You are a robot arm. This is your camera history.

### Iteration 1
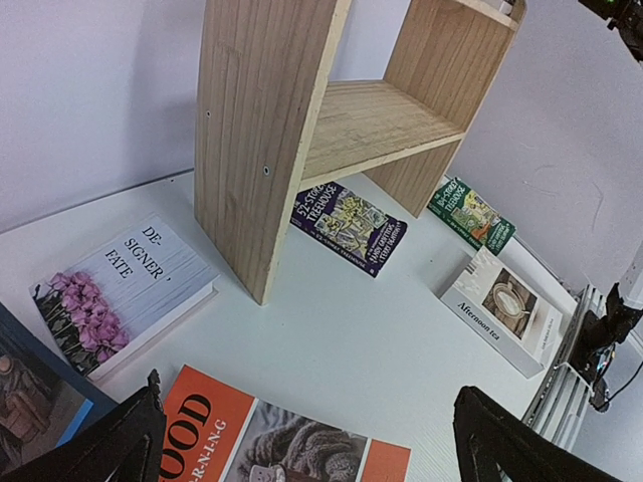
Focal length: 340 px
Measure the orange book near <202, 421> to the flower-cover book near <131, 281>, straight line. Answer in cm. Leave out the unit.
19.4
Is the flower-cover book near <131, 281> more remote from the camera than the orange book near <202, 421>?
yep
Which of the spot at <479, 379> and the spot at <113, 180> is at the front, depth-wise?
spot at <479, 379>
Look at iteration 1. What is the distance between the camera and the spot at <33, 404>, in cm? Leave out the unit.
24.9
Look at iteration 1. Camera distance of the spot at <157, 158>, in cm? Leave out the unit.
57.9

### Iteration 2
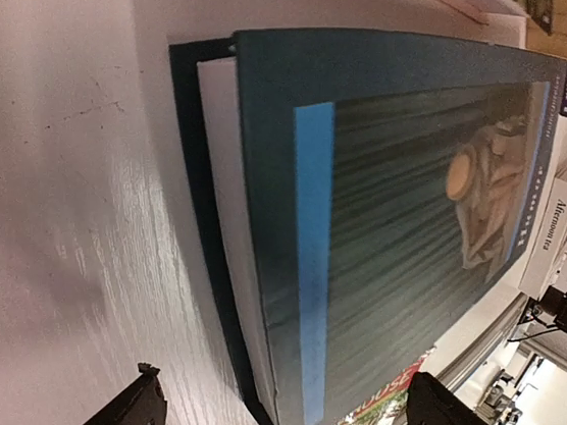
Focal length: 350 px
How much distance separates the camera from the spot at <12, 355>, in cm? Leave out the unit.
8.9
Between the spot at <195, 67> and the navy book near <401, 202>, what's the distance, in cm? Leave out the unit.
7.7
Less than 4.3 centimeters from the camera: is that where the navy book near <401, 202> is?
nope
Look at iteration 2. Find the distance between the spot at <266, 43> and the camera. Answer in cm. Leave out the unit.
6.1
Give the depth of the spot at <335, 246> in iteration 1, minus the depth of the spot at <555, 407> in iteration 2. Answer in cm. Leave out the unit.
-234.5

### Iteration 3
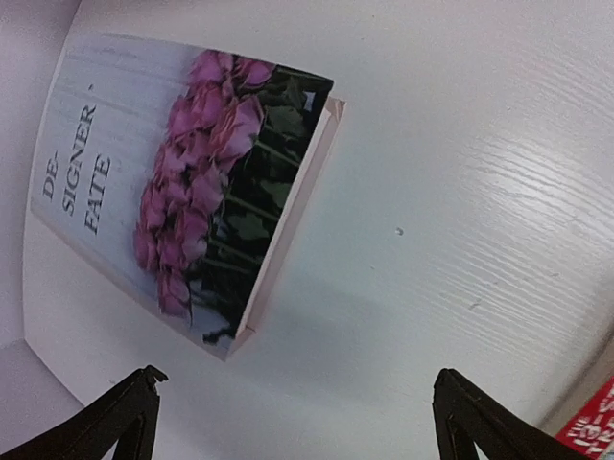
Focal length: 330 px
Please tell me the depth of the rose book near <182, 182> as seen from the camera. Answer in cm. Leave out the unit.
16.3
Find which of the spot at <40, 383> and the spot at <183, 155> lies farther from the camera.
spot at <40, 383>
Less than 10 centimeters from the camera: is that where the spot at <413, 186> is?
nope
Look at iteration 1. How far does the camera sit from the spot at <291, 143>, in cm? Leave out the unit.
28.5
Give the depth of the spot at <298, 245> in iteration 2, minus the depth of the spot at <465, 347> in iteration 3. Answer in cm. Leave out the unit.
-8.1

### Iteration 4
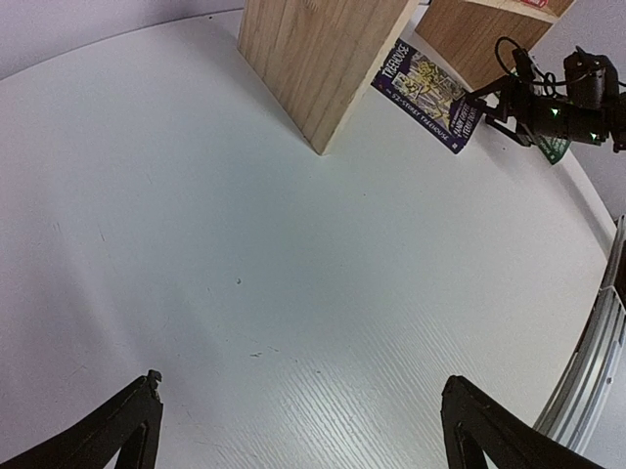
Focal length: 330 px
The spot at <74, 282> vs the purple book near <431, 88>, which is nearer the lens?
spot at <74, 282>
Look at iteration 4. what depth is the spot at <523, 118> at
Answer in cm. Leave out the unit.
36.2
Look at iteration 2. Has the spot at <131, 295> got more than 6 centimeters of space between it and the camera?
yep
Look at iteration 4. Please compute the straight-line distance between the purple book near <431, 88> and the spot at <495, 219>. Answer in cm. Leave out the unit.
20.9
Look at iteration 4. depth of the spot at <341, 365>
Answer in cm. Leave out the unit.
26.5
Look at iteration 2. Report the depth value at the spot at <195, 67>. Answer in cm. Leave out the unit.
9.5
